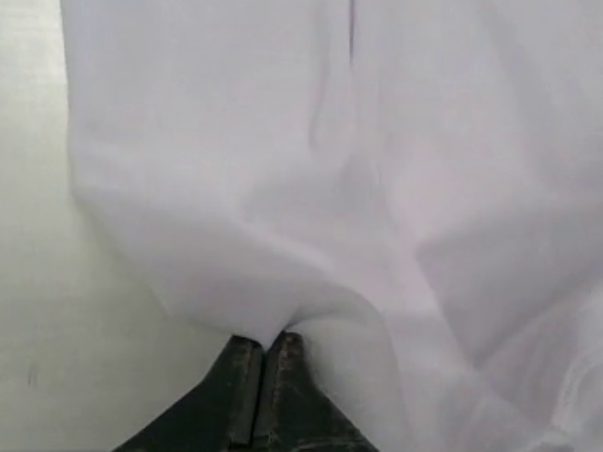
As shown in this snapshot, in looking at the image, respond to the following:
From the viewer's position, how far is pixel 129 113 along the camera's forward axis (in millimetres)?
235

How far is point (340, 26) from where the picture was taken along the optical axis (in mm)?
249

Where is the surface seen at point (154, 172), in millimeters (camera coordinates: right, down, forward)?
(-52, -18, 235)

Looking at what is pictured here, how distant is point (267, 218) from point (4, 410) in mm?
118

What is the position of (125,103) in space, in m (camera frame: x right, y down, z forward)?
(-0.061, -0.043, 0.235)

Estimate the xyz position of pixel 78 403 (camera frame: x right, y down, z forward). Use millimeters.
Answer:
(-82, 66, 239)

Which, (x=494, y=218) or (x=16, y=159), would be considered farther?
(x=494, y=218)

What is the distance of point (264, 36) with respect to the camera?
24.4 cm

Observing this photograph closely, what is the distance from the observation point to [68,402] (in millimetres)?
238

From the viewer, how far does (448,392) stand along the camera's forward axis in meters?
0.23

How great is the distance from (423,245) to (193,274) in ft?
0.29

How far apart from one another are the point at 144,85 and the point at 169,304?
79 millimetres

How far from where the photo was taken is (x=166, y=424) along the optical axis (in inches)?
3.55

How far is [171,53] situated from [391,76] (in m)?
0.08

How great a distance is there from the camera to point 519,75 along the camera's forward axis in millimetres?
264

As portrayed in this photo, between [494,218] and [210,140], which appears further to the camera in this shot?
[494,218]

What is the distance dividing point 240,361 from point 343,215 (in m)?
0.14

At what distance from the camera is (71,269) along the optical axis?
9.26 inches

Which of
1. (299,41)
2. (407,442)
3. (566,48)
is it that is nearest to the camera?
(407,442)

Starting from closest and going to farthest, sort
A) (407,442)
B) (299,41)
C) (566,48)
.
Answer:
(407,442) < (299,41) < (566,48)

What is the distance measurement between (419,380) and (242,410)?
154mm

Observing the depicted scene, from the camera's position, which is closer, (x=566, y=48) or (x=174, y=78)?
(x=174, y=78)

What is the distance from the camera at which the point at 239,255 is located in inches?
9.44
